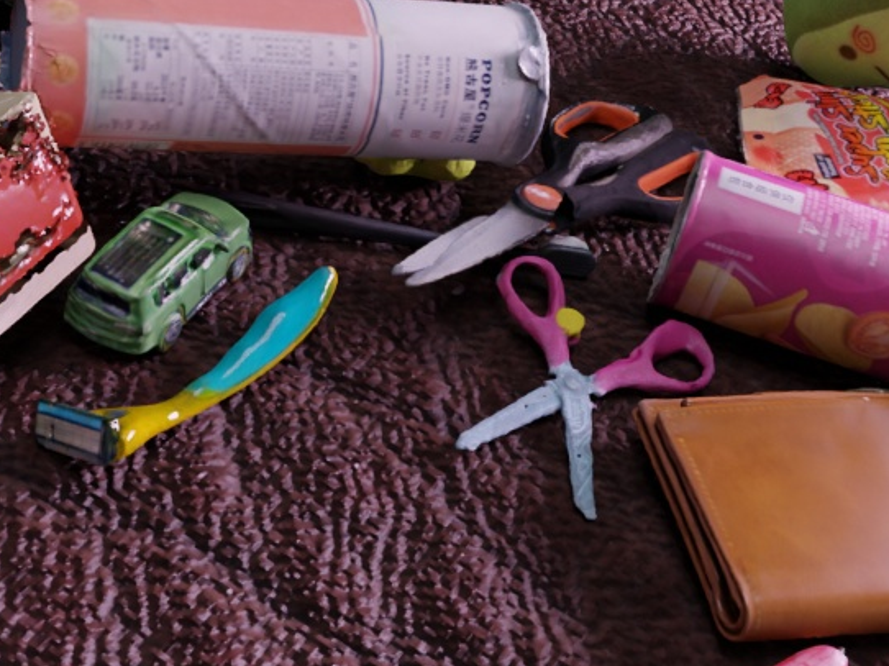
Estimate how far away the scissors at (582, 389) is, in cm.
59.1
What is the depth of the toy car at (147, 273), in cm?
58.3
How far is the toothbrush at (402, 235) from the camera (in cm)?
64.2
